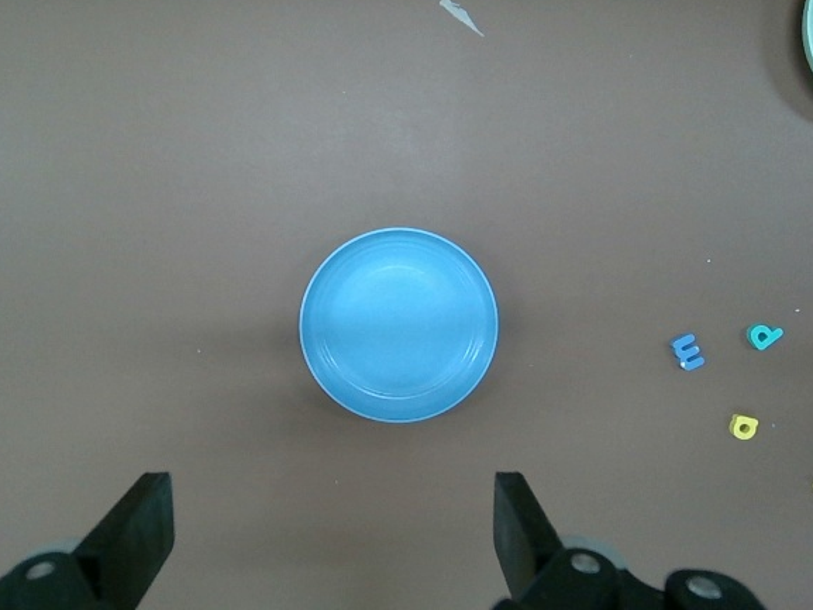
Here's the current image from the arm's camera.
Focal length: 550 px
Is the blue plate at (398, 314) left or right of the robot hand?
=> Looks like right.
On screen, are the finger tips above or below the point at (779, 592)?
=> The finger tips appear above the point at (779, 592) in the photo.
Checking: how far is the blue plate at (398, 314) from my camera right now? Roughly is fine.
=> Its depth is about 56 centimetres.
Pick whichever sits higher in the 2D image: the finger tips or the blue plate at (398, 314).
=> The blue plate at (398, 314) is higher in the 2D image.
